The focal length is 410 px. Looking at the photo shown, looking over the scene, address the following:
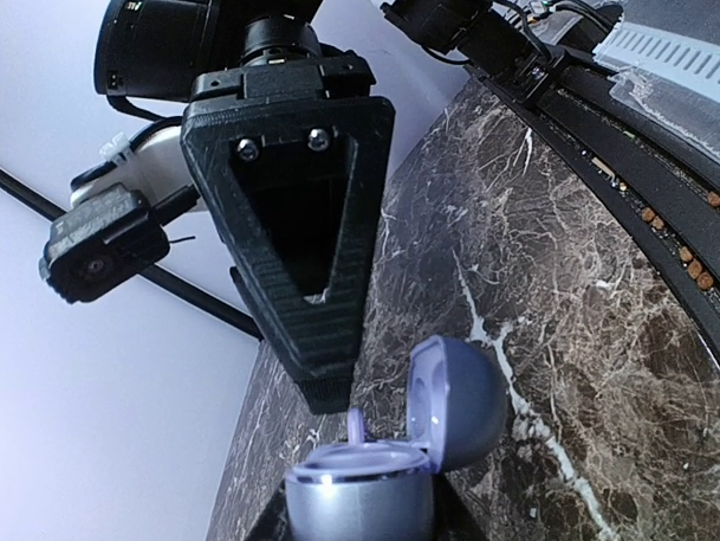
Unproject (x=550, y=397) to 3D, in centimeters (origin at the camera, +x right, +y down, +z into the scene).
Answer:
(9.2, 6.1, 17.5)

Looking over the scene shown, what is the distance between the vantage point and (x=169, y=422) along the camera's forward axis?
2.224 feet

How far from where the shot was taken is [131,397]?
0.663 meters

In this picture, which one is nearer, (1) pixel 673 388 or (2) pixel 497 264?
(1) pixel 673 388

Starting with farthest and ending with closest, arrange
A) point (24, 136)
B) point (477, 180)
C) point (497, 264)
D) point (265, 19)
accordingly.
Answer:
point (24, 136) > point (477, 180) > point (497, 264) > point (265, 19)

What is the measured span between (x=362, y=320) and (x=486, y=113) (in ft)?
1.288

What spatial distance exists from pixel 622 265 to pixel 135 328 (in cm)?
85.6

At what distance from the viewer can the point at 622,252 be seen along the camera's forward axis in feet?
0.575

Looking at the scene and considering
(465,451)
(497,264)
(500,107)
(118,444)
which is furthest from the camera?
(118,444)

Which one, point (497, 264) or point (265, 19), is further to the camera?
point (497, 264)

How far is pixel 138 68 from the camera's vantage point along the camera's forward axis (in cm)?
15.5

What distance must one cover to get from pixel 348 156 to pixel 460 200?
0.277m

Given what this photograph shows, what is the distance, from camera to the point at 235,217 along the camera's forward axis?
101mm

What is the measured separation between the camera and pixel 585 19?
0.978 ft

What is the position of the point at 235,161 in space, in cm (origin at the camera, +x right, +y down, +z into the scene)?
(-3.5, -3.1, 10.8)

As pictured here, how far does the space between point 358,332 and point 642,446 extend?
0.122 metres

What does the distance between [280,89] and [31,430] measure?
73.1 cm

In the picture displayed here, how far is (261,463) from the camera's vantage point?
48.3cm

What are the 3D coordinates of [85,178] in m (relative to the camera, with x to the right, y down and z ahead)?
(-0.111, -0.038, 0.135)

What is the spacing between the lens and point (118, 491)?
0.528 meters

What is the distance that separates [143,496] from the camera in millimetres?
550

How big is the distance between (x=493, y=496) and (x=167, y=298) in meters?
0.867

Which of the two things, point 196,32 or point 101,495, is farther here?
point 101,495
